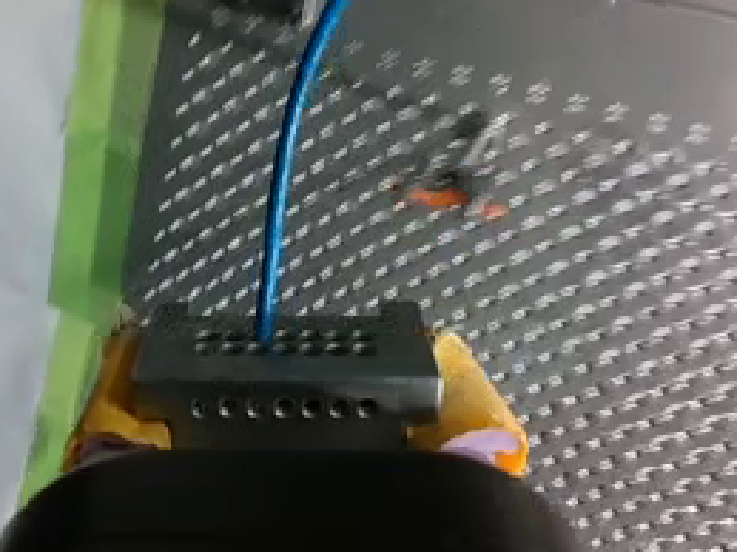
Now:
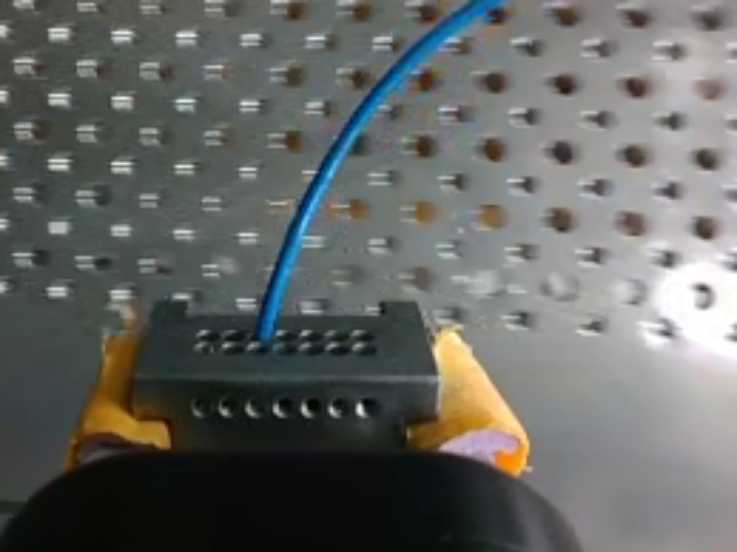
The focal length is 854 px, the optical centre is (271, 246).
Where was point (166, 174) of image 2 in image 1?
out of view
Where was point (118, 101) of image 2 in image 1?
out of view
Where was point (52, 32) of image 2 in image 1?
out of view
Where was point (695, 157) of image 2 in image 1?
out of view
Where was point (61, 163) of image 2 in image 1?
out of view
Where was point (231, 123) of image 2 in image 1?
out of view
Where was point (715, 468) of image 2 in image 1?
out of view
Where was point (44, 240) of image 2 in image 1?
out of view
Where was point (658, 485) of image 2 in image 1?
out of view
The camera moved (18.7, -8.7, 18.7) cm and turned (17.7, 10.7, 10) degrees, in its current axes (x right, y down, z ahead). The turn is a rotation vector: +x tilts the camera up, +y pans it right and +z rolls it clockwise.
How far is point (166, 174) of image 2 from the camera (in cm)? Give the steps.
Match in image 1: out of view, so can't triangulate
Depth ≈ 26.3 cm
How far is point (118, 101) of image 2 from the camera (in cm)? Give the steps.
Match in image 1: out of view, so can't triangulate
Depth ≈ 26.4 cm
